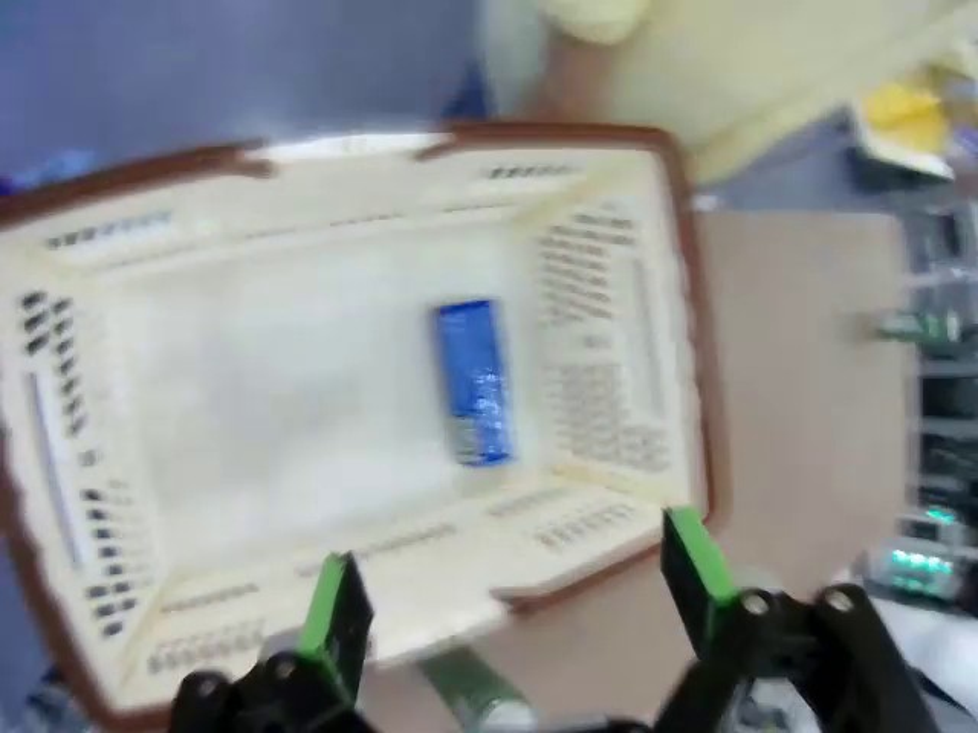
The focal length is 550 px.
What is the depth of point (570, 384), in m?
0.45
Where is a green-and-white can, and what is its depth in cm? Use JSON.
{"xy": [474, 694], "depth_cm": 37.4}
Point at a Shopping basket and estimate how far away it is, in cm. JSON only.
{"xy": [688, 307], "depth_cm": 31.5}
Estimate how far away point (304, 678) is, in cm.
9.1
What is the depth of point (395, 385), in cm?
44.6
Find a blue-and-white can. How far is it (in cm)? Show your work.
Pixel: (474, 381)
Opposite edges: (461, 300), (486, 466)
Span in pixels = √((486 − 461)² + (466 − 300)²) = 168 px
Actual span ≈ 14.0 cm
Depth = focal length × actual span / span in pixels = 550 × 14.0 / 168 = 45.8 cm
